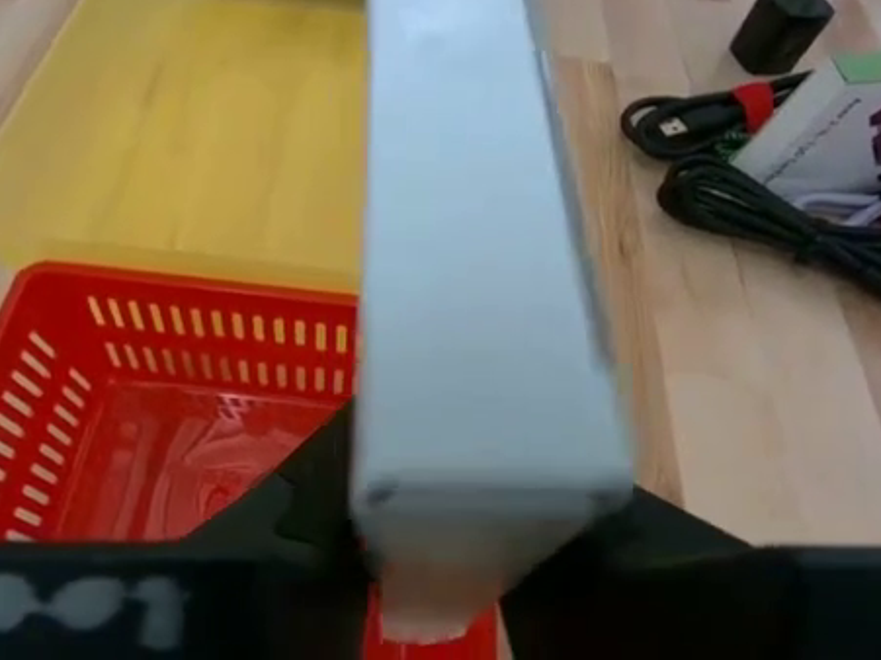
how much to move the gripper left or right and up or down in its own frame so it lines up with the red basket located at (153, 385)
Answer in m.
0.093 m left; 0.051 m down
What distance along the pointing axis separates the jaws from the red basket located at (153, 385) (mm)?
117 mm
